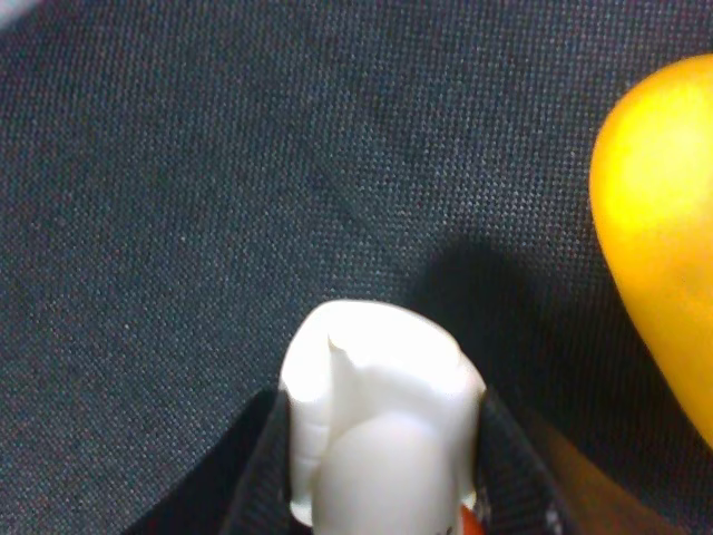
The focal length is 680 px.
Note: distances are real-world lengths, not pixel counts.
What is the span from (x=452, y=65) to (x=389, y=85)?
1.7 centimetres

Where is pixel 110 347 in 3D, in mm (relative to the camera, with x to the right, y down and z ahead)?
(-63, 21, 177)

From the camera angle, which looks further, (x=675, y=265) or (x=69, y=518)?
(x=69, y=518)

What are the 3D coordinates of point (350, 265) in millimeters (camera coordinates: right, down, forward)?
(-1, 0, 173)

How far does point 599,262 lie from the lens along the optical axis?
0.555 feet

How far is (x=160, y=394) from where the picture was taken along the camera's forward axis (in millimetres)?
176

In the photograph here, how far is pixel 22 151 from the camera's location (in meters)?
0.176

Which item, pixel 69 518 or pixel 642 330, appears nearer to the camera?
pixel 642 330

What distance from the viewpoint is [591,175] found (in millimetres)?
147

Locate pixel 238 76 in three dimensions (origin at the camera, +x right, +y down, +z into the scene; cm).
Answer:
(-3.0, -4.8, 17.3)

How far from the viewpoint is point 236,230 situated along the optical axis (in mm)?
174

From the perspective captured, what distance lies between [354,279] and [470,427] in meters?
0.066

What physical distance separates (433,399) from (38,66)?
5.32 inches

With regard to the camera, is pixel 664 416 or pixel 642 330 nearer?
pixel 642 330

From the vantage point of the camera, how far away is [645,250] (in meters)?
0.133

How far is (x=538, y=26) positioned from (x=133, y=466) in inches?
5.98

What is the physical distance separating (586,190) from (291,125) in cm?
7.6

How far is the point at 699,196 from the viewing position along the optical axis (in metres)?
0.127

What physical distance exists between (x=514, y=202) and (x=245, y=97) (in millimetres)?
73

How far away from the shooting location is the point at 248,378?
17.5cm

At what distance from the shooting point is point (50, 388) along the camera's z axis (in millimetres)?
178
